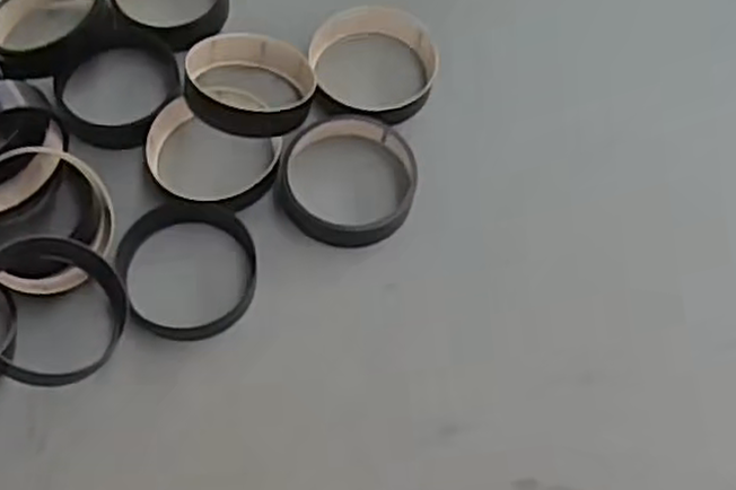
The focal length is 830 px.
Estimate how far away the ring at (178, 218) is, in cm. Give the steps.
Edges: (115, 267), (257, 267)
True size ≈ 7.1 cm
Apparent size = 257 - 115 = 142 px
Distance = focal length · true size / apparent size = 830 · 7.1 / 142 = 41.5 cm
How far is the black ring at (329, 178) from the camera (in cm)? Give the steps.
Edges: (275, 182), (418, 182)
True size ≈ 7.4 cm
Apparent size = 418 - 275 = 143 px
Distance = focal length · true size / apparent size = 830 · 7.4 / 143 = 43.0 cm
